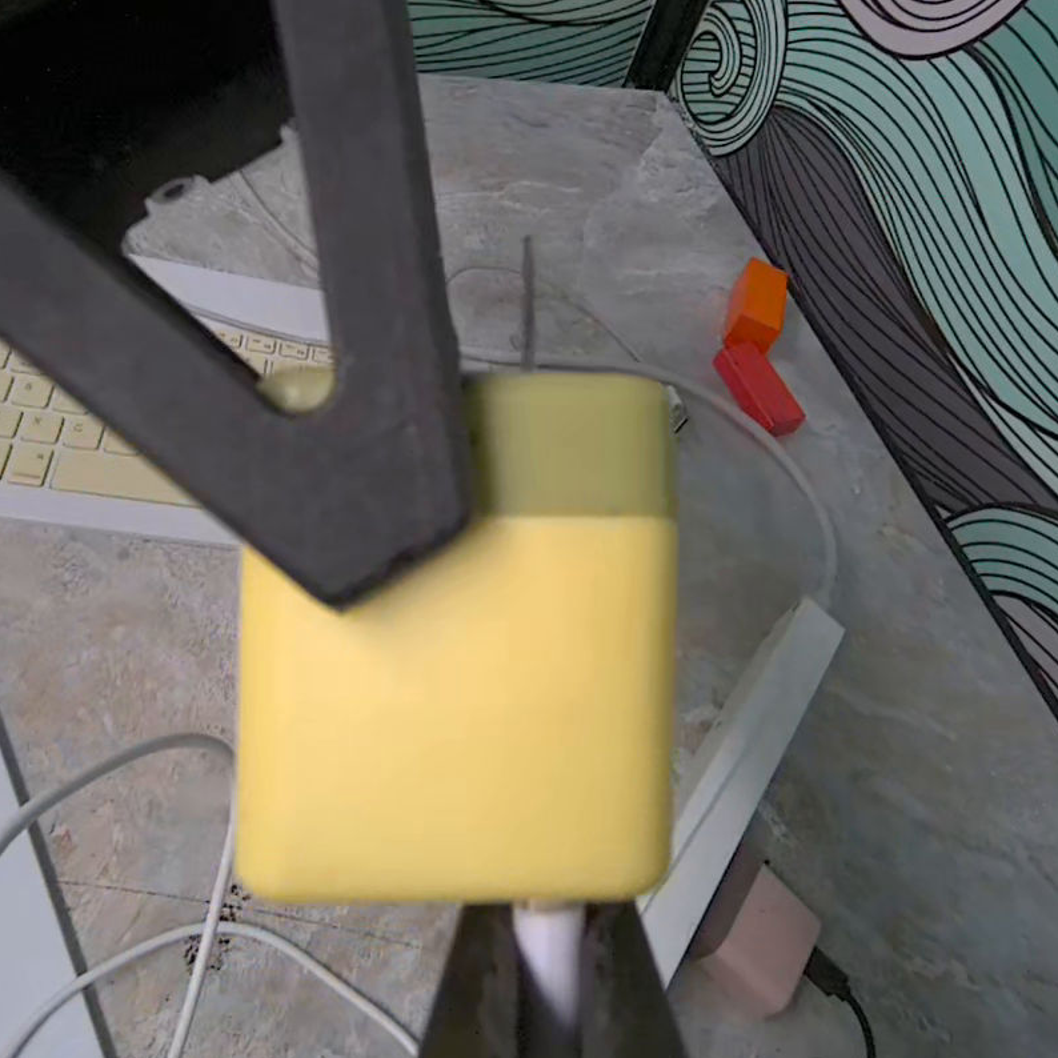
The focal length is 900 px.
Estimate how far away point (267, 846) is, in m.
0.079
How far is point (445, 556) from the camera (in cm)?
8.2
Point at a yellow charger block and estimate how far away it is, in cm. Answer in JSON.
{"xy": [460, 728], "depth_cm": 8.1}
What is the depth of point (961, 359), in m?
0.576
